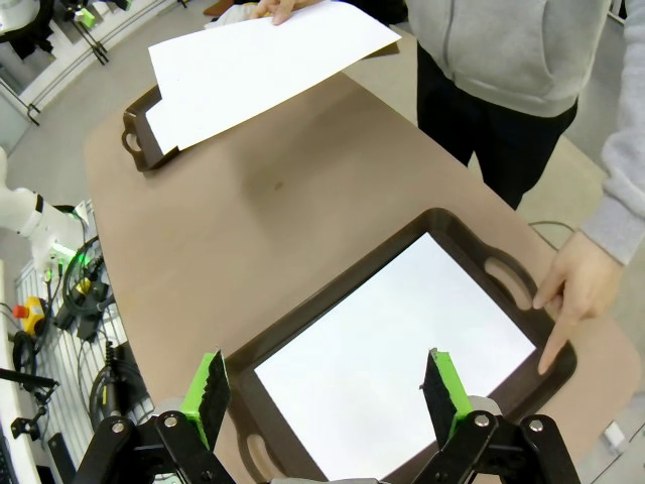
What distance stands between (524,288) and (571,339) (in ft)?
0.31

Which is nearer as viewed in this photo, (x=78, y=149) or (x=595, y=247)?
(x=595, y=247)

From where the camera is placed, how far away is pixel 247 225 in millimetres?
567

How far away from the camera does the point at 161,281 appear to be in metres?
0.57

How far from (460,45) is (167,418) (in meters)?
0.59

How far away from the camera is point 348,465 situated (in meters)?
0.39

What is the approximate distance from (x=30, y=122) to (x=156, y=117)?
382.6cm

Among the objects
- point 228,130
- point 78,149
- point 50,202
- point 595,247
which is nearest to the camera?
point 595,247

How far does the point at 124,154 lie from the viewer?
73.9 centimetres

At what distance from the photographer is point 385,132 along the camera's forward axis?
574 millimetres

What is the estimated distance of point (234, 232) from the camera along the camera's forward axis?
56.7cm

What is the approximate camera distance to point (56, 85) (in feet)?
9.55

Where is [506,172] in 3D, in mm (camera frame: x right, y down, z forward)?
(411, -176, 736)

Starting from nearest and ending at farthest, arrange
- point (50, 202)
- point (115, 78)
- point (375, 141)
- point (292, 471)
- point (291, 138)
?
1. point (292, 471)
2. point (375, 141)
3. point (291, 138)
4. point (50, 202)
5. point (115, 78)

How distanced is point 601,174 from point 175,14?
3.83 meters

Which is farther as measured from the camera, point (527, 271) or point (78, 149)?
point (78, 149)

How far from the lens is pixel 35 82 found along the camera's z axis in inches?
106.06

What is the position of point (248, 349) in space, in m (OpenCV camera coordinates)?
(-0.099, 0.128, 0.459)

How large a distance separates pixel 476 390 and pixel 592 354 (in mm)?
168

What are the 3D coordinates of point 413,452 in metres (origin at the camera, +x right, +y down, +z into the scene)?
(0.106, 0.236, 0.374)

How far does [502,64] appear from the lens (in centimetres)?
44.3

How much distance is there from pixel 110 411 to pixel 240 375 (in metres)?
0.37

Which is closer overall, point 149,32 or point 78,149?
point 78,149
